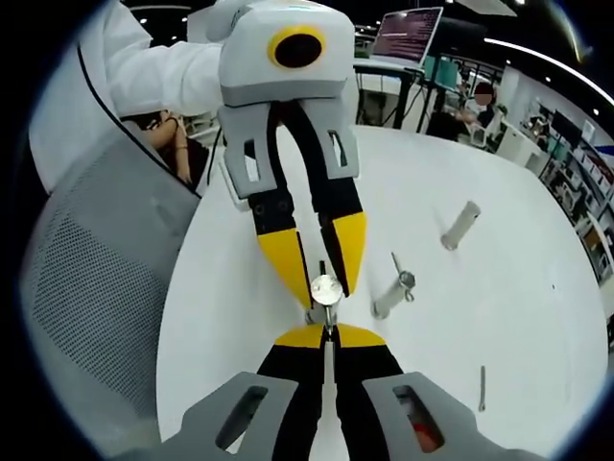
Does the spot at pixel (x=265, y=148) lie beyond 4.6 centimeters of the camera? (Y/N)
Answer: Y
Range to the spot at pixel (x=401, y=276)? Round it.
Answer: The depth is 12 centimeters.
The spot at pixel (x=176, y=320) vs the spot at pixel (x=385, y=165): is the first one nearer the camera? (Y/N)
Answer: Y
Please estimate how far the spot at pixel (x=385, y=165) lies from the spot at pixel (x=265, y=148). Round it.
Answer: 28 centimeters
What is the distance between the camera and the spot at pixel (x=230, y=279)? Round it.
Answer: About 18 centimeters from the camera.
